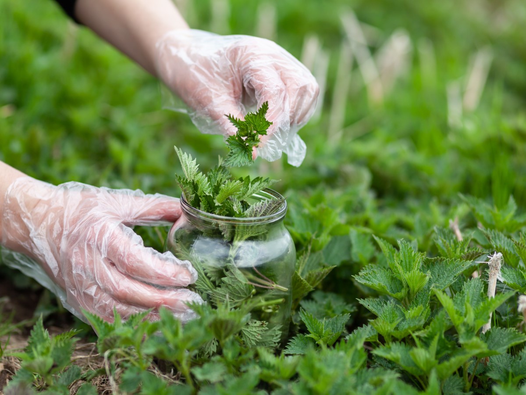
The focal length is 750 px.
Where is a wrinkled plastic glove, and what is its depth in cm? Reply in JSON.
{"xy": [239, 86], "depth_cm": 68.5}
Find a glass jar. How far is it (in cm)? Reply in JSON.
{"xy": [242, 253], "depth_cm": 54.3}
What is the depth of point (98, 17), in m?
0.807
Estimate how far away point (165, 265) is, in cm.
54.1
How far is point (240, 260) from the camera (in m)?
0.542
